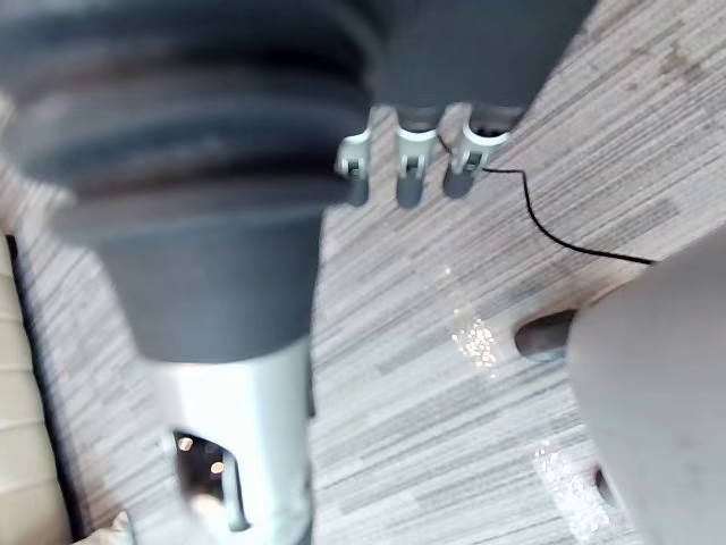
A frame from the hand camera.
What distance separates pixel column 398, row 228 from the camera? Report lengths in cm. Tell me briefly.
It's roughly 67 centimeters from the lens.
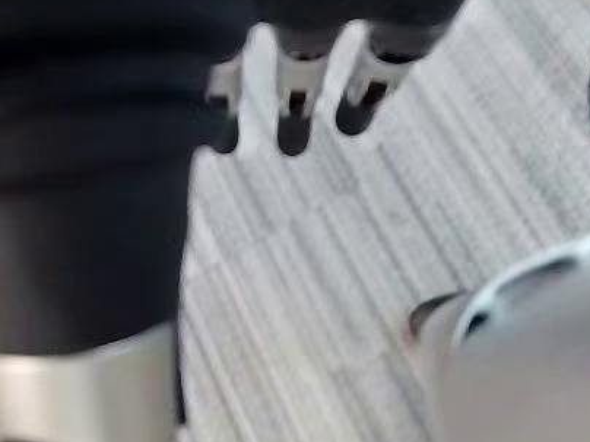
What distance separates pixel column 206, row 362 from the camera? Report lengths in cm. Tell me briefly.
It's roughly 63 centimeters from the lens.
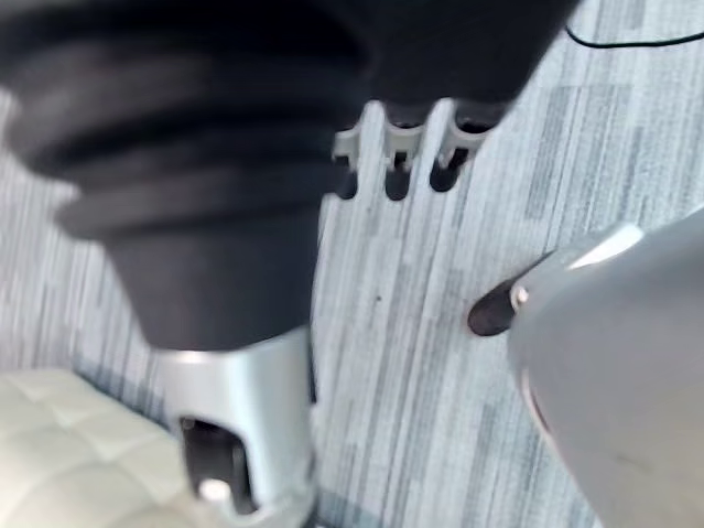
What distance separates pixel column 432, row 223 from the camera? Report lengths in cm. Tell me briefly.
It's roughly 63 centimeters from the lens.
